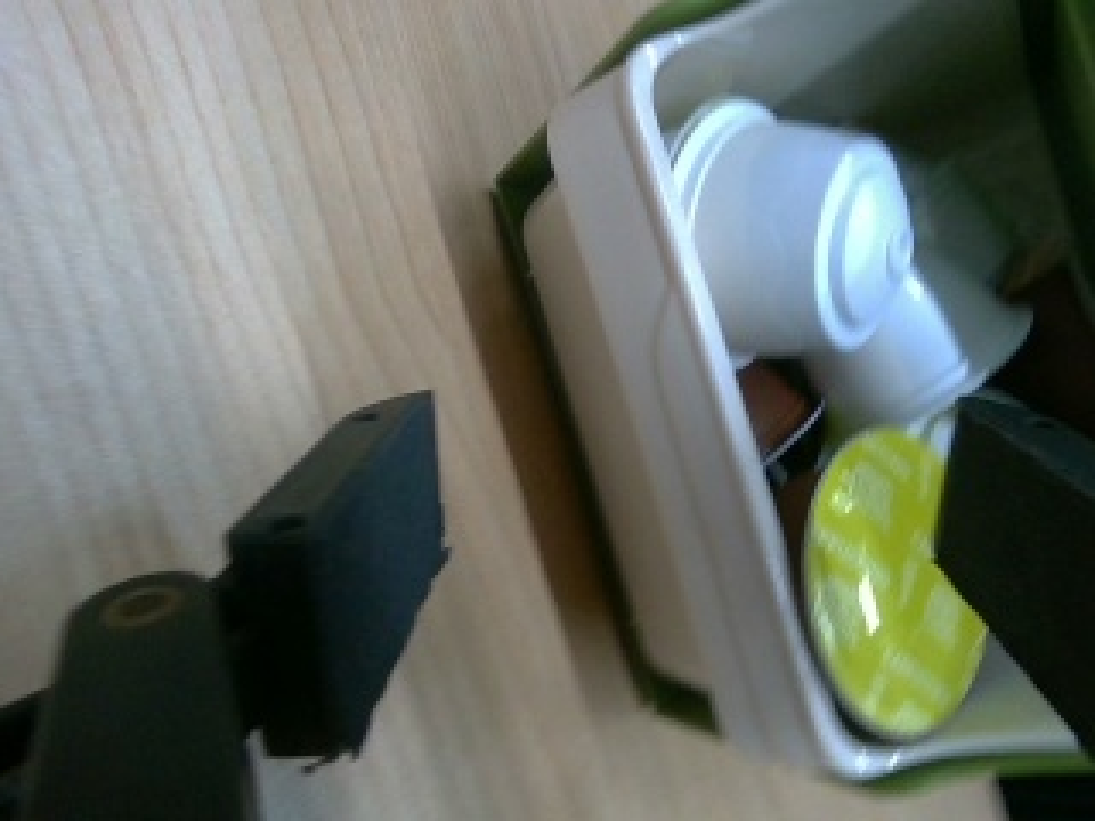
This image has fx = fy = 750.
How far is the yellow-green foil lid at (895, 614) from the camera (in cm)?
13.1
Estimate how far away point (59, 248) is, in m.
0.102
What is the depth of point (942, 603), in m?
0.136
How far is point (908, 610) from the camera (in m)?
0.131
